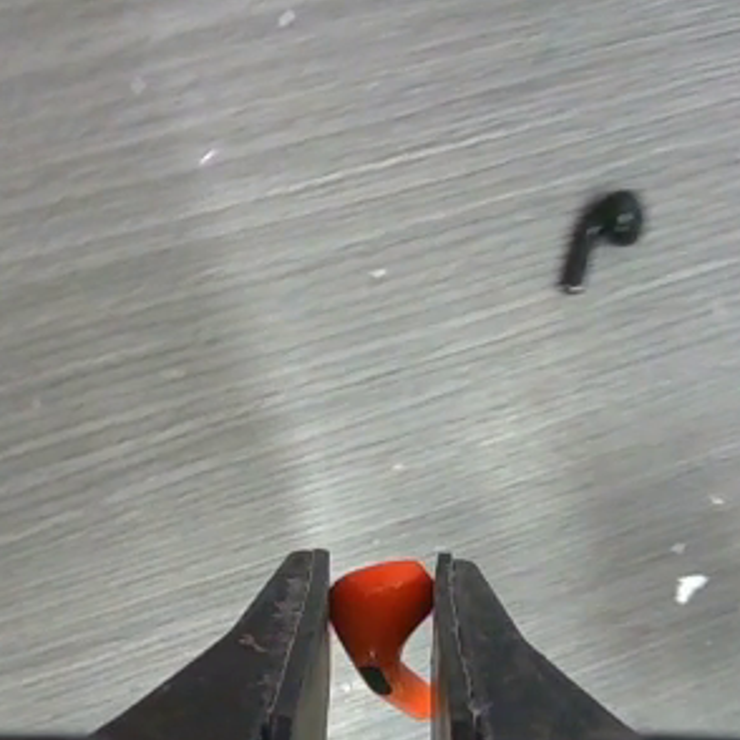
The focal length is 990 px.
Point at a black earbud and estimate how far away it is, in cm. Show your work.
Pixel: (612, 220)
Edges: (563, 267), (638, 199)
Span in the image = √((638 − 563)² + (267 − 199)²) = 101 px
Actual span ≈ 2.7 cm
Distance = focal length × actual span ÷ span in the image = 990 × 2.7 ÷ 101 = 26.5 cm
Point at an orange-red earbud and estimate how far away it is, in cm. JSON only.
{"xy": [381, 600], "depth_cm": 13.7}
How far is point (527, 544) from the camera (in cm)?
28.2
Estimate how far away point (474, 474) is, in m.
0.278
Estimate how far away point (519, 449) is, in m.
0.280
